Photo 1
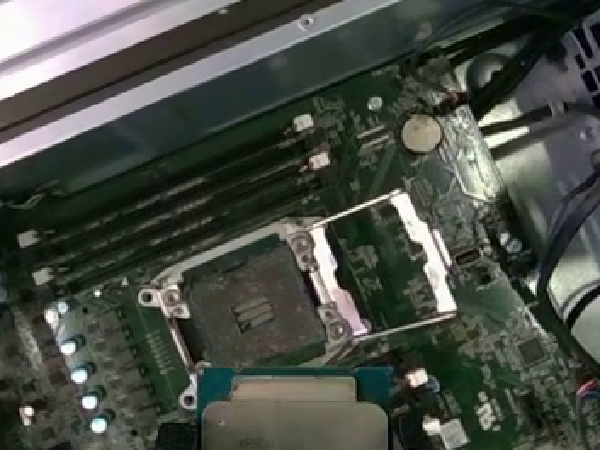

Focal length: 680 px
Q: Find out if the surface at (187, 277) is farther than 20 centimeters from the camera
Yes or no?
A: Yes.
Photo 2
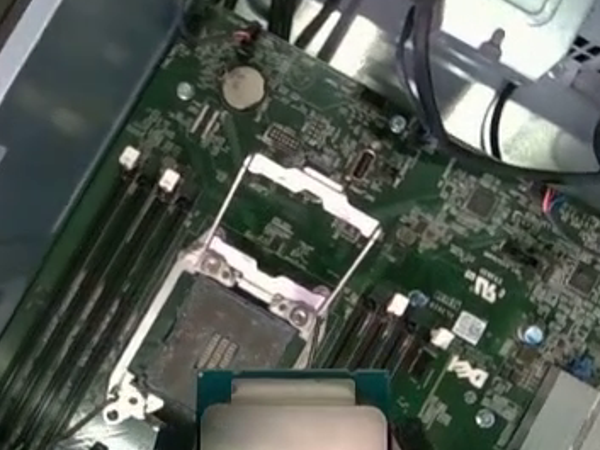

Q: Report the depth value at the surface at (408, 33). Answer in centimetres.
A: 26.1 centimeters.
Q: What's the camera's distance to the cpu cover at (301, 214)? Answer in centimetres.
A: 31.4 centimeters.
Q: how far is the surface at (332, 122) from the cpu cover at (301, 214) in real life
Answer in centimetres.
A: 4.5 centimeters.
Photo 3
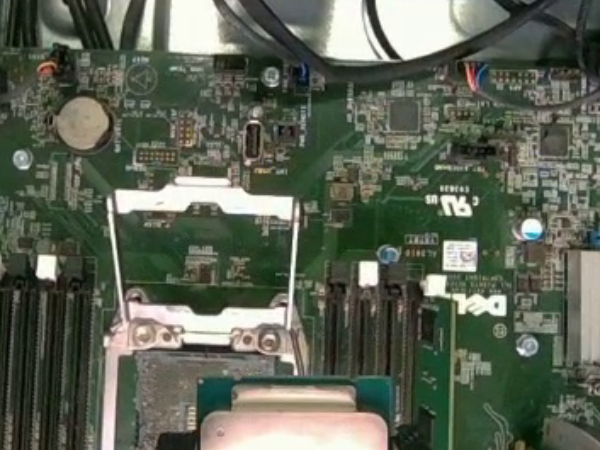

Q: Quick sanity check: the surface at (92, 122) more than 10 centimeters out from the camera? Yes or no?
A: Yes.
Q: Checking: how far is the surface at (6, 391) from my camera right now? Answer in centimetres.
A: 24.7 centimeters.
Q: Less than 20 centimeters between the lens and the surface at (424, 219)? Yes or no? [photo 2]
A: No.
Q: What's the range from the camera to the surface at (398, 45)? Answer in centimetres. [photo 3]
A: 27.5 centimeters.
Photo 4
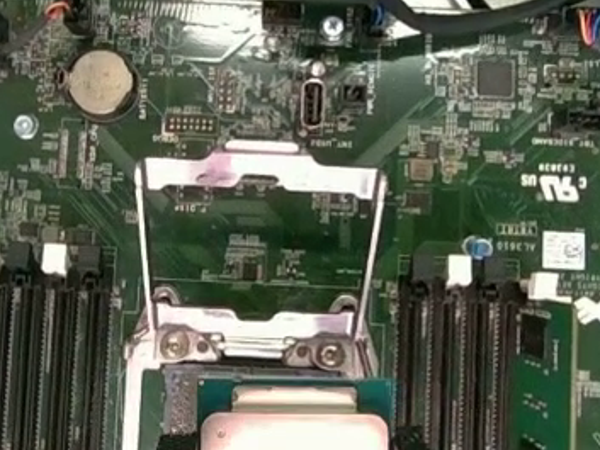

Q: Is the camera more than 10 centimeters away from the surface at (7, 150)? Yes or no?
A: Yes.
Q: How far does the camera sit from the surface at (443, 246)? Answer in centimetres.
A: 21.2 centimeters.
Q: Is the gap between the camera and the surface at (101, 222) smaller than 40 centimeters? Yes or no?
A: Yes.
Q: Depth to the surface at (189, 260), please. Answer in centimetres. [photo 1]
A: 34.1 centimeters.
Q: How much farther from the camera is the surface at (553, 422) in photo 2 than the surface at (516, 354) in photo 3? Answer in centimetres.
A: 4.7 centimeters.
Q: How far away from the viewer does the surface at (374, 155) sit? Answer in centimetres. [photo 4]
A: 21.1 centimeters.
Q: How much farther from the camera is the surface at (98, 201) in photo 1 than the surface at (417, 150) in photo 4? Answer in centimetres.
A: 12.7 centimeters.
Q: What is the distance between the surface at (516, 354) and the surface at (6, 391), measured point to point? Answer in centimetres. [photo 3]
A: 19.1 centimeters.
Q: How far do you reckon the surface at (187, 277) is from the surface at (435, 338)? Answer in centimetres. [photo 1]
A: 12.9 centimeters.
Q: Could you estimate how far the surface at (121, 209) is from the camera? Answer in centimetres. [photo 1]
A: 33.9 centimeters.
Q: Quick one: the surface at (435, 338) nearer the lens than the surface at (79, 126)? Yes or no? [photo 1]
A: No.
